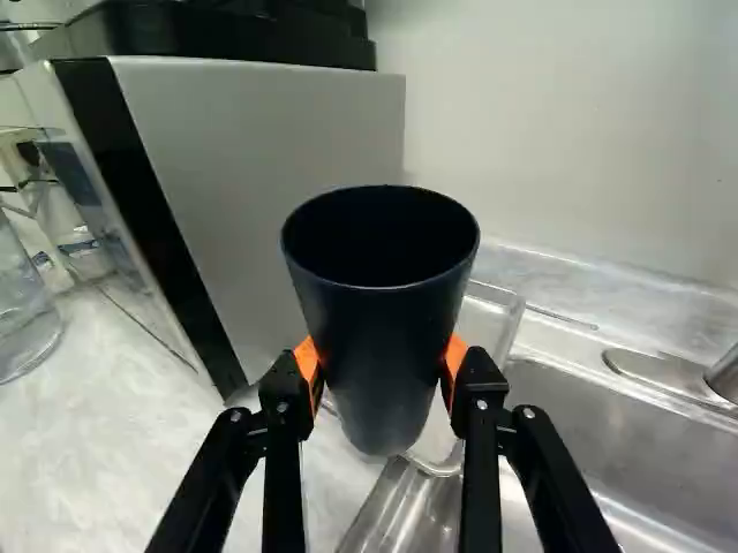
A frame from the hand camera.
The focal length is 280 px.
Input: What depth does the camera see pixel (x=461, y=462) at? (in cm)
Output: about 24.2 cm
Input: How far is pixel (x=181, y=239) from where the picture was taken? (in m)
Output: about 0.202 m
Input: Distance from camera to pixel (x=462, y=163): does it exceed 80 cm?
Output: no
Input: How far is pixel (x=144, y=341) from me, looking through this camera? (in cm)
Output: about 40.5 cm
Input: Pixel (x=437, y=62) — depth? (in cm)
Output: about 39.8 cm
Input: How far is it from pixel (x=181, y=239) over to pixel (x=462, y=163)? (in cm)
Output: about 41.5 cm
